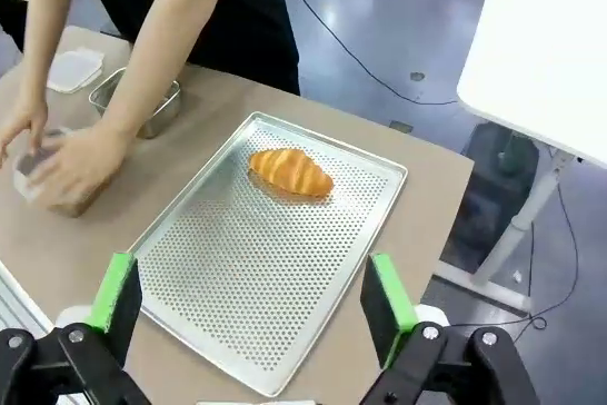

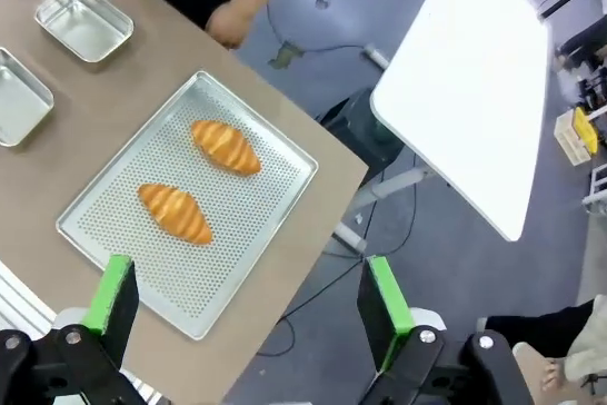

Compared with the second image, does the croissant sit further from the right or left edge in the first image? left
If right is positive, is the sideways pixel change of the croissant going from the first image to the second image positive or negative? negative
